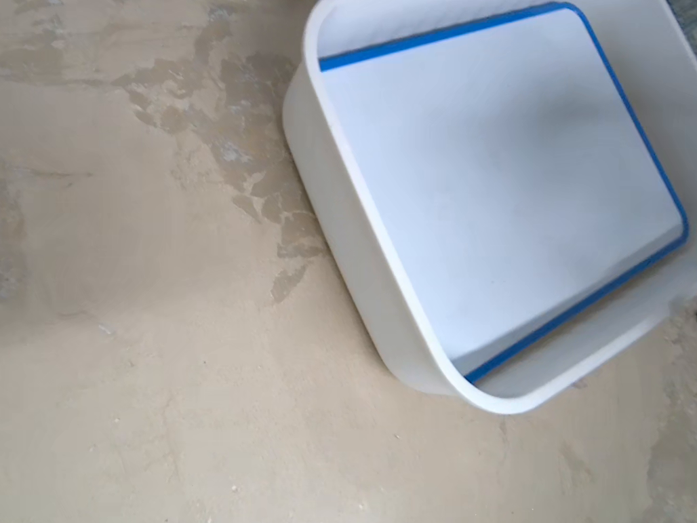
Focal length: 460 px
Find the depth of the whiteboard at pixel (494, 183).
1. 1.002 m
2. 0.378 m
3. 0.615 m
2. 0.378 m
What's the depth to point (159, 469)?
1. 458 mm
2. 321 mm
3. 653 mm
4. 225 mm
4. 225 mm
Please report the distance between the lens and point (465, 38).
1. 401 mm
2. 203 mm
1. 401 mm
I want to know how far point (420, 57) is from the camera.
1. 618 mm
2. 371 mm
2. 371 mm
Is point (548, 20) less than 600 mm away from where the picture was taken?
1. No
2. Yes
2. Yes
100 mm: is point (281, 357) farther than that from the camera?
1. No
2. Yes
2. Yes
